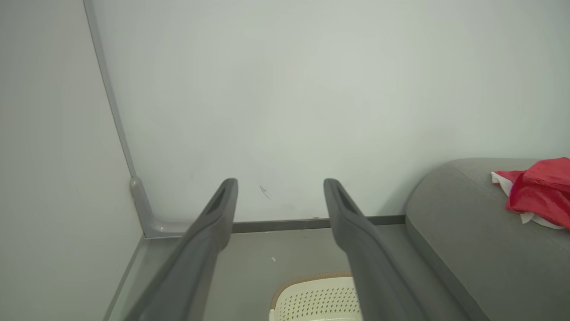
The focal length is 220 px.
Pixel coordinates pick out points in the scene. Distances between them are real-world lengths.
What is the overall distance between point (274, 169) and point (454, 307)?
0.633 meters

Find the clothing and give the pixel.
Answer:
(539, 191)

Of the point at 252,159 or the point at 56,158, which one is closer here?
the point at 56,158

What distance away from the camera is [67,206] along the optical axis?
33.9cm

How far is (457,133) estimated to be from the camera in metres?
0.650

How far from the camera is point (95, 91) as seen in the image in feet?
1.328

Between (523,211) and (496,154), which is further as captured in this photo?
(496,154)

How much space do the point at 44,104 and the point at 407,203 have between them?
36.44 inches

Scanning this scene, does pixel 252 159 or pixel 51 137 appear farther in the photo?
pixel 252 159

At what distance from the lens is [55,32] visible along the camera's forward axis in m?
0.304

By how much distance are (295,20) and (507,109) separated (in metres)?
0.694

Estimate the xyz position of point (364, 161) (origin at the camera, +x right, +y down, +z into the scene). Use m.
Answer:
(0.242, 0.016, 0.663)

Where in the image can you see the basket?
(311, 296)

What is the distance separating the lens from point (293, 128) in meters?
0.572

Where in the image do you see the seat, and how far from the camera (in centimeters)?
(463, 223), 53.5 centimeters

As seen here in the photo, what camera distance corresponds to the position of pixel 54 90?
31.1 centimetres

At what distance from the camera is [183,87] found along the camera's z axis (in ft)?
1.573

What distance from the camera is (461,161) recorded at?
0.619 m

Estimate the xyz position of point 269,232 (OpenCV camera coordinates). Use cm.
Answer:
(-5.1, 26.3, 75.0)

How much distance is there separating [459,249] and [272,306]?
48.8cm
